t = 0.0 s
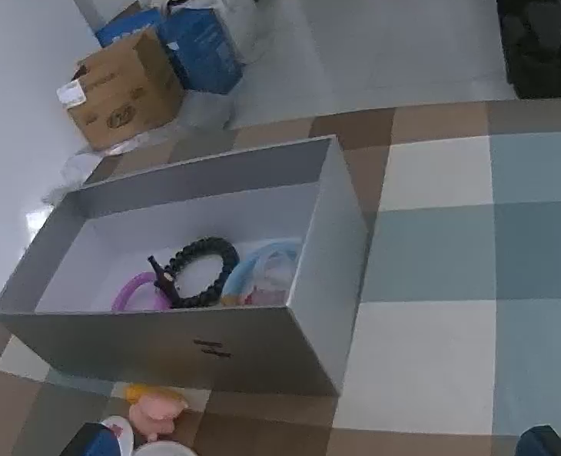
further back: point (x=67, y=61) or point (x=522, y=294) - Point (x=67, y=61).
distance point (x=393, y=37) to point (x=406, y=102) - 443 millimetres.
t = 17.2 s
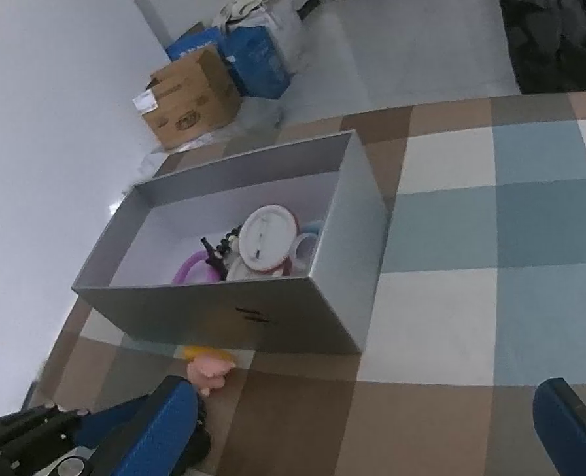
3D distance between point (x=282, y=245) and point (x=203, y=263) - 85 millimetres.
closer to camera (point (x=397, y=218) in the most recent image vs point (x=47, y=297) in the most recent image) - Point (x=397, y=218) in the most recent image.
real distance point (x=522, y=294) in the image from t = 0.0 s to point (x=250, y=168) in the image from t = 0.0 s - 144 millimetres.
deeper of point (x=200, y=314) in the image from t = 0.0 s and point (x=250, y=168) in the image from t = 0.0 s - Point (x=250, y=168) in the image from t = 0.0 s.
